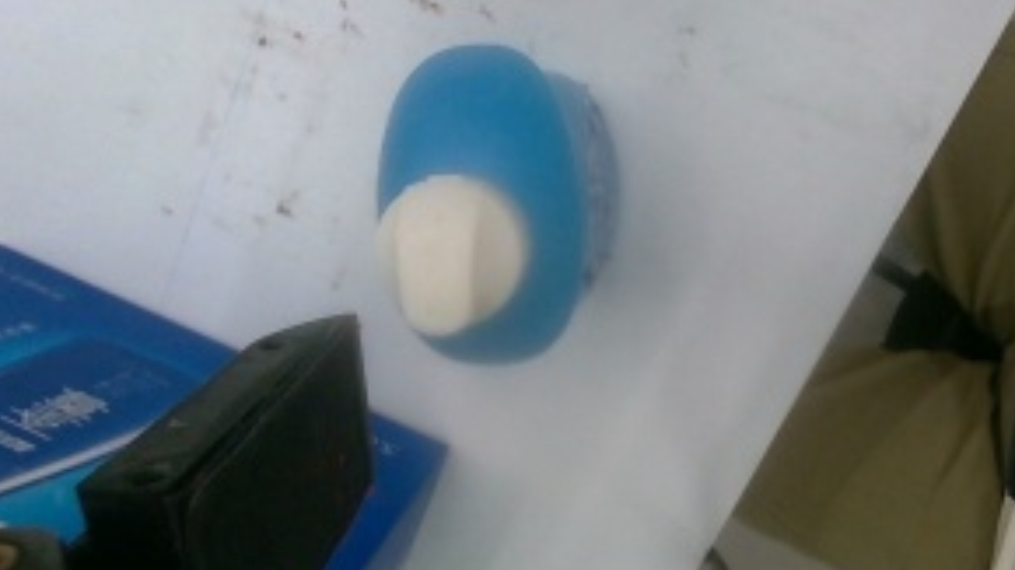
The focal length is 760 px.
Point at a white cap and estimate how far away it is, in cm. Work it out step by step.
Location: (449, 239)
Endpoints: (421, 182), (488, 316)
Span in the image = √((488 - 421)² + (316 - 182)²) = 150 px
Actual span ≈ 3.2 cm
Depth = focal length · actual span / span in the image = 760 · 3.2 / 150 = 16.2 cm
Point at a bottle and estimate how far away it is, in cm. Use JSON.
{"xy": [495, 187], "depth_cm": 16.8}
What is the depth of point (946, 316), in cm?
56.2
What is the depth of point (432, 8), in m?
0.33
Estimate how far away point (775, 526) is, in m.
0.49
